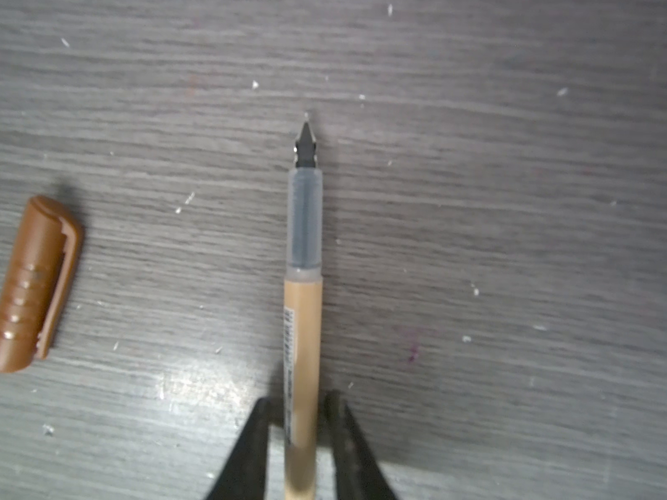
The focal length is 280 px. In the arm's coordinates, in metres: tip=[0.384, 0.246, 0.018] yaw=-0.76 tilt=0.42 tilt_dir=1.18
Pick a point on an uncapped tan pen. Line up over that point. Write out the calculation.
Uncapped tan pen: at (304, 328)
Spot straight below the gripper: (301, 411)
Gap right in the image: about 0.002 m
Gap up in the image: about 0.030 m
Image right, in the arm's axes = (cos(yaw), sin(yaw)) = (cos(-0.76), sin(-0.76)) = (0.725, -0.689)
Image up, in the arm's axes = (-sin(yaw), cos(yaw)) = (0.689, 0.725)
Move = gap right * image right + gap up * image up = 0.002 * (0.725, -0.689) + 0.030 * (0.689, 0.725) = (0.022, 0.020) m
Goal = tip + move = (0.384, 0.246) + (0.022, 0.020) = (0.406, 0.266) m
Length of the move = sqrt(0.022^2 + 0.020^2) = 0.030 m
Lined up already (within 0.02 m)? 0.030 >= 0.02, so no
